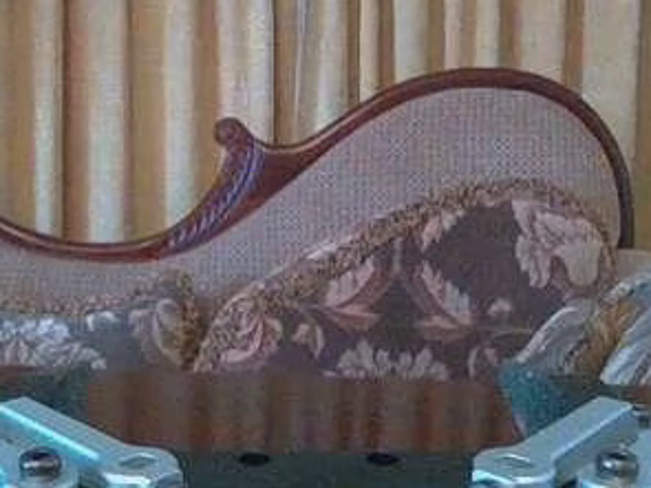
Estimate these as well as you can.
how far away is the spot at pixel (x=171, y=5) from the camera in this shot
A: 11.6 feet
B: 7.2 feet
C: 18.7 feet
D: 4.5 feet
B
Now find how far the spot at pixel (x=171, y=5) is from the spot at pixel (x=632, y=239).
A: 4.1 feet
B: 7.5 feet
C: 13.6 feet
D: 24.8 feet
A
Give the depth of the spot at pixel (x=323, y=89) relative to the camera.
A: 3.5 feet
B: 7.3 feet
B
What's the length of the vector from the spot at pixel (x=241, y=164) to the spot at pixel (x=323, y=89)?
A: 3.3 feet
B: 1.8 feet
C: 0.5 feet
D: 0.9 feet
B
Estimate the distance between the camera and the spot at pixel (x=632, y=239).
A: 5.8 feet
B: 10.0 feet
A
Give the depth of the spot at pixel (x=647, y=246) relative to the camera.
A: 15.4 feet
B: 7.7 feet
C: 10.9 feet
B
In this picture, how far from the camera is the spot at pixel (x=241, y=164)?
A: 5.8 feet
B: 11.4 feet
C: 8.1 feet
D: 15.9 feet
A
